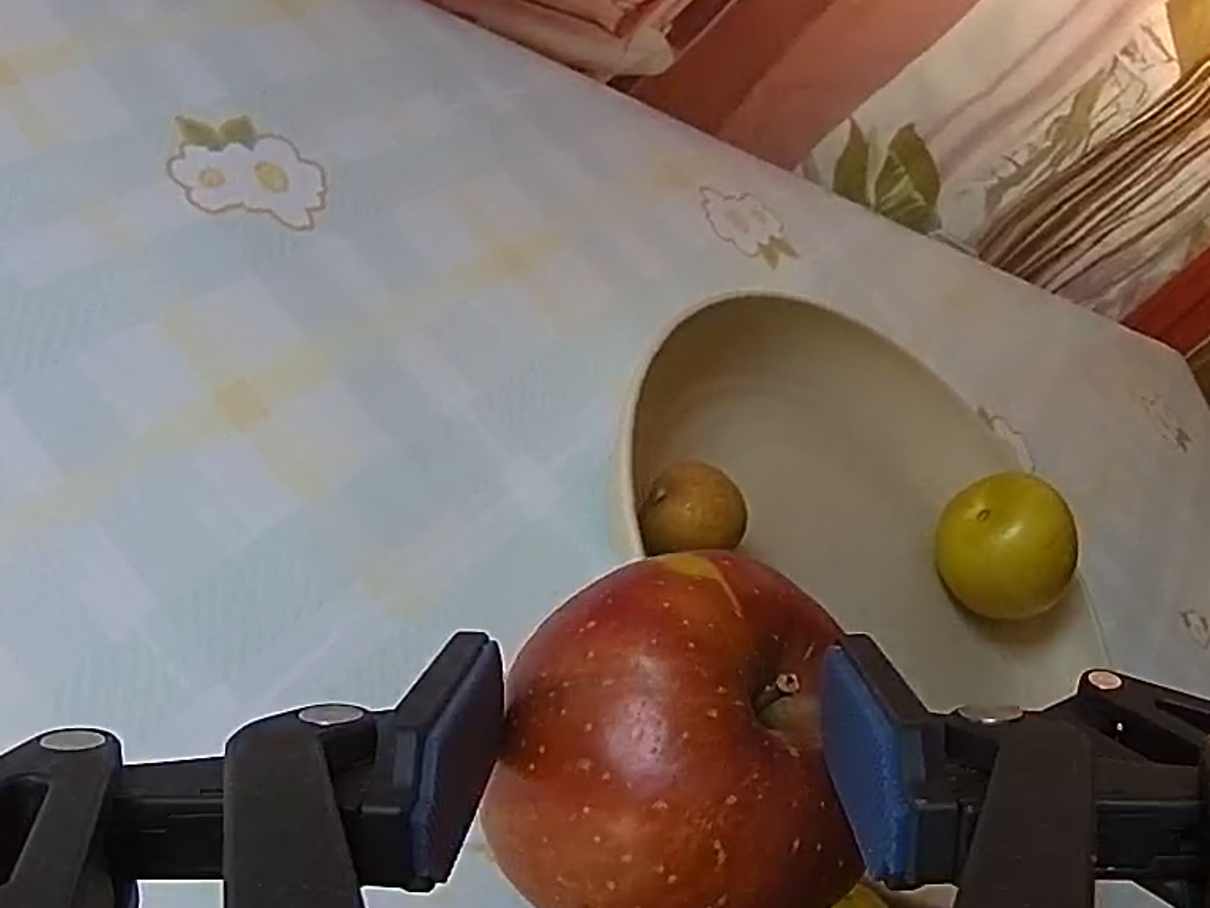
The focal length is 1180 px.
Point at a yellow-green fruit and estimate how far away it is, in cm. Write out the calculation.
Location: (1007, 544)
Opposite edges: (1006, 473), (1006, 620)
Size in pixels = 620 − 473 = 147 px
Real size ≈ 4.6 cm
Distance from the camera = focal length × real size ÷ size in pixels = 1180 × 4.6 ÷ 147 = 36.9 cm
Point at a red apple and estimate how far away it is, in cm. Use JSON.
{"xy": [657, 801], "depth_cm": 13.4}
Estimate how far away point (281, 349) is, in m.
0.265
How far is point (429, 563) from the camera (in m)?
0.258
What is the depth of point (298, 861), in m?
0.074
